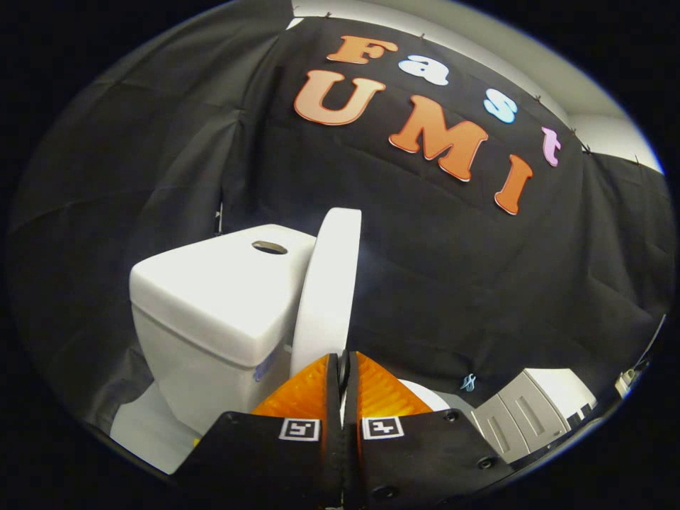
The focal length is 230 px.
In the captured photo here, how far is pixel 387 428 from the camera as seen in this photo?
0.194 ft

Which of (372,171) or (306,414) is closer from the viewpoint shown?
(306,414)

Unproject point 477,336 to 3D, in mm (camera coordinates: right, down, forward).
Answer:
(778, 517, 1072)

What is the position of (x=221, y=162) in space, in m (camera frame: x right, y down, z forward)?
(-0.503, -0.458, 0.825)

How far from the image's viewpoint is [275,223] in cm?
98.2

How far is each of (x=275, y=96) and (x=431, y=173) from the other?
0.820 m

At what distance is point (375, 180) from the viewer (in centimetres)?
90.0

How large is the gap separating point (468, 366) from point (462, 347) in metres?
0.230

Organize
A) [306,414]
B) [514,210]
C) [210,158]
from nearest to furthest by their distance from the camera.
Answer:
[306,414]
[210,158]
[514,210]

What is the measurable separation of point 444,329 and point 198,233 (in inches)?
50.71

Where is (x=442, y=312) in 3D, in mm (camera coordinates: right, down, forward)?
(510, 321, 1044)

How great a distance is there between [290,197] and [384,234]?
0.435 m

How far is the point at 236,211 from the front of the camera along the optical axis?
0.941 m

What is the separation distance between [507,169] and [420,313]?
0.941m

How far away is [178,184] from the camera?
699 mm

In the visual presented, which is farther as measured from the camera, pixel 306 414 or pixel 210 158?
pixel 210 158

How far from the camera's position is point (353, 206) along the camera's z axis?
0.936 metres

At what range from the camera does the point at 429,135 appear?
823 mm

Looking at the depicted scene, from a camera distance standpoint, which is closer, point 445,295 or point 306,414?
point 306,414

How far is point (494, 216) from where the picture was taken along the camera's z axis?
2.994 ft

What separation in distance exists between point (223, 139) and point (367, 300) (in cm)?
105.9

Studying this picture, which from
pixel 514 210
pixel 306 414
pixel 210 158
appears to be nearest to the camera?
pixel 306 414

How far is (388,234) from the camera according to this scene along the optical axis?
3.152ft
